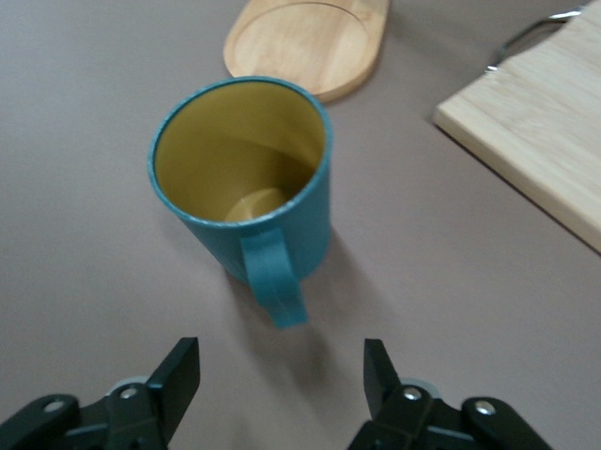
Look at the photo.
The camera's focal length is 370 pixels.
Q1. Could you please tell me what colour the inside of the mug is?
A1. Mustard yellow

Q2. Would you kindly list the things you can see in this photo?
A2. I can see a mug, two light wooden pieces, one of them with a metal handle, and the gripper's two fingers on a plain surface.

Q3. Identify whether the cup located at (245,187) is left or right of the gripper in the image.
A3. left

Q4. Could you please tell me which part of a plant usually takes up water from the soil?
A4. A plant usually takes up water from the soil through its roots.

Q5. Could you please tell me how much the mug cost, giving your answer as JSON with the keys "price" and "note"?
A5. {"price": null, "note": "The price can't be told from the photo."}

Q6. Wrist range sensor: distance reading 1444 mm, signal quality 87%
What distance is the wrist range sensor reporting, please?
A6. The wrist range sensor is reporting a distance reading of 1444 mm.

